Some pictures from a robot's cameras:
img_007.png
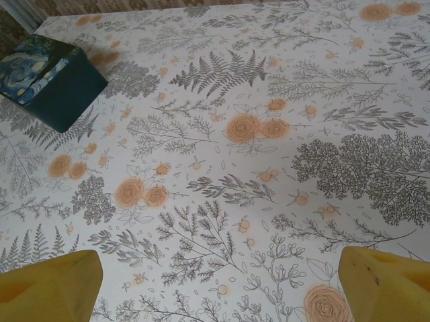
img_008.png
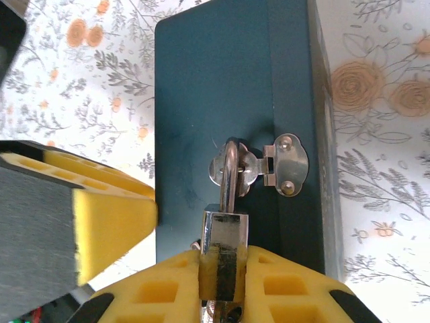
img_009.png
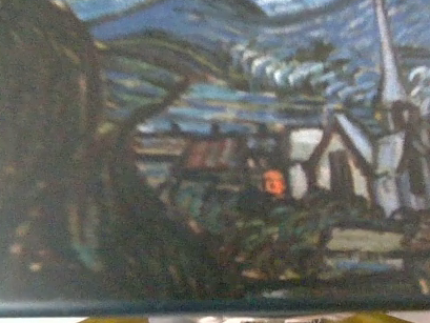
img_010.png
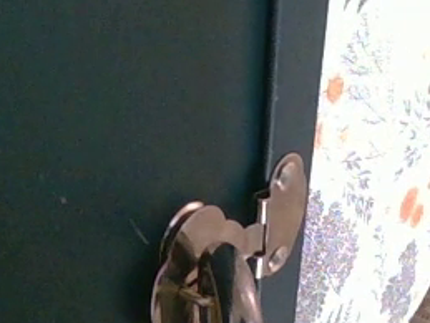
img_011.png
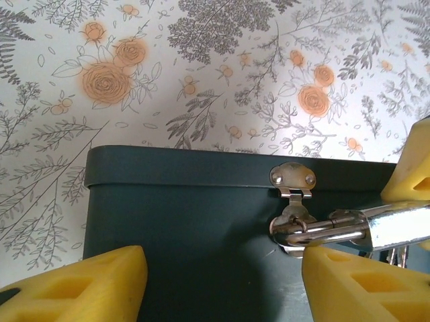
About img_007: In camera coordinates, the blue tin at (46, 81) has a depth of 39 centimetres.
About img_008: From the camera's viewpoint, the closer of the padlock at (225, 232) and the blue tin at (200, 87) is the padlock.
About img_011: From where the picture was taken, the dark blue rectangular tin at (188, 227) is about 10 centimetres away.
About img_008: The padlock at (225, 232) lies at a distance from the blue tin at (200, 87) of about 7 centimetres.
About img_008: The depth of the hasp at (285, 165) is 9 centimetres.
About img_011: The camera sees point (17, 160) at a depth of 20 centimetres.
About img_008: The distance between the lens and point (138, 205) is 11 centimetres.
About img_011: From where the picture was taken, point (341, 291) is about 6 centimetres away.
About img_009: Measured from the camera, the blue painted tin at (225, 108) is 5 centimetres away.
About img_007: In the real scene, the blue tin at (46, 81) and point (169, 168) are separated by 24 centimetres, point to point.
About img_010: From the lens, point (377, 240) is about 60 centimetres away.
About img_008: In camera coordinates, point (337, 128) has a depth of 21 centimetres.
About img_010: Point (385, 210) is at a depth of 59 centimetres.
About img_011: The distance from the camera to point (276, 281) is 11 centimetres.
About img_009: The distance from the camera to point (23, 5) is 5 centimetres.
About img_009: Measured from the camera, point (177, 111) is 5 centimetres away.
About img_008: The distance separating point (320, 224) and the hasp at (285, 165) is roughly 2 centimetres.
